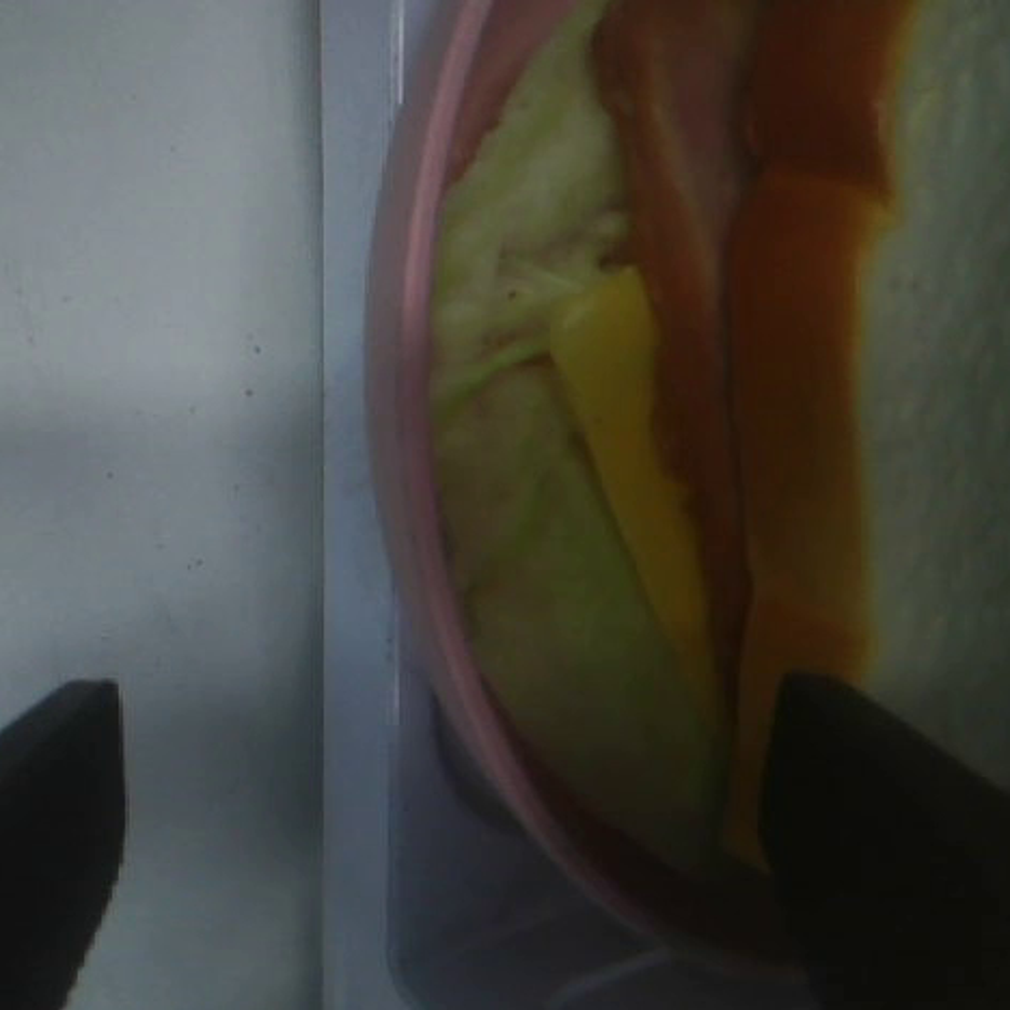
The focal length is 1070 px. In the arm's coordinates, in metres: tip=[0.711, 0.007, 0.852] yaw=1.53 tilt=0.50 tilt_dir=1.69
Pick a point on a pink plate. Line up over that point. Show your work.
Pink plate: pixel (493, 63)
Spot straight below the gripper: (185, 506)
Gap right in the picture ~ 0.034 m
Gap up in the picture ~ 0.077 m
Picture right, in the arm's axes = (cos(yaw), sin(yaw)) = (cos(1.53), sin(1.53)) = (0.041, 0.999)
Picture up, in the arm's axes = (-sin(yaw), cos(yaw)) = (-0.999, 0.041)
Move = gap right * picture right + gap up * picture up = 0.034 * (0.041, 0.999) + 0.077 * (-0.999, 0.041) = (-0.076, 0.037) m
Target = tip + move = (0.711, 0.007) + (-0.076, 0.037) = (0.635, 0.044) m
Distance to move = sqrt((-0.076)**2 + 0.037**2) = 0.085 m
Lined up already (within 0.02 m)? 0.085 >= 0.02, so no
